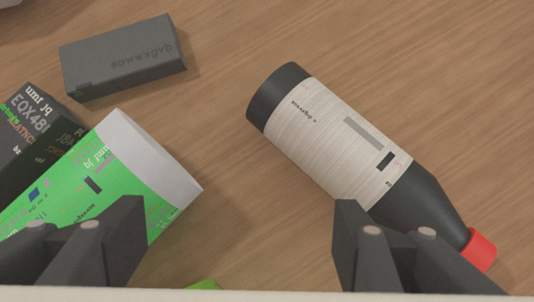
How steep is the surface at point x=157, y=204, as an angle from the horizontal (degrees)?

57

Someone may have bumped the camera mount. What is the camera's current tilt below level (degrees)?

75

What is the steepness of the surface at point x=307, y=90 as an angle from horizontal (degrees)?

20

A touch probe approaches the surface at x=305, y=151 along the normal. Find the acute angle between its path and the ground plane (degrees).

40

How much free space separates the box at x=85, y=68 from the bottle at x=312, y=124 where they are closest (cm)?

6.3

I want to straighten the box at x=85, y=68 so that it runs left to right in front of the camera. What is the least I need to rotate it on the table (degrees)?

18

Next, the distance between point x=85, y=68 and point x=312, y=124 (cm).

15.7

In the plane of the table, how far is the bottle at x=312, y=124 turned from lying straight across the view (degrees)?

44

